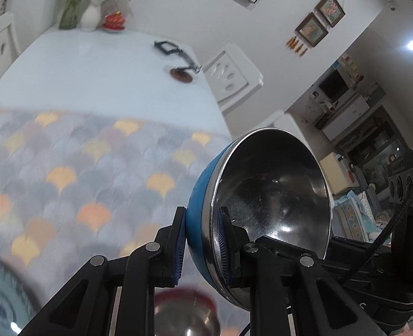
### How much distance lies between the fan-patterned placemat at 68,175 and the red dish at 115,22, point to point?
0.726 m

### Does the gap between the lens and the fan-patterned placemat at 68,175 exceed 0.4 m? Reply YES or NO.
NO

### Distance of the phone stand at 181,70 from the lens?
0.621 m

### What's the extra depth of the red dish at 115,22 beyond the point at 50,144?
0.285 m

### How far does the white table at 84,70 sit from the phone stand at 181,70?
0.358 m

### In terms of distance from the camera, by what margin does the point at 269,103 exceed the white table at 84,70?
1.035 m

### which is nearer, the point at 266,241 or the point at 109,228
The point at 266,241

